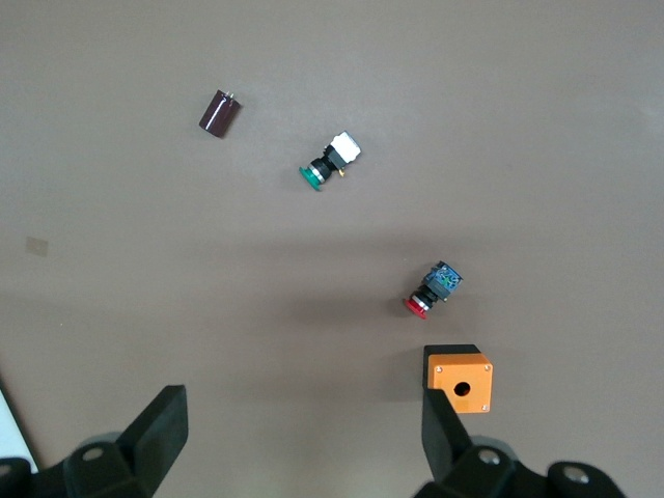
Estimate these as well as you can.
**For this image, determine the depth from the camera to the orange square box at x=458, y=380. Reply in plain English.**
Approximately 52.4 cm.

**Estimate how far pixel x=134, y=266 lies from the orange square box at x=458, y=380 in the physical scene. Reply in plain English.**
Approximately 46.7 cm.

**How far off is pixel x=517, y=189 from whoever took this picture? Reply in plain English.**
Roughly 53.7 cm from the viewpoint.

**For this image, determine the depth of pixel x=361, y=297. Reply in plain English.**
Its depth is about 56.7 cm.

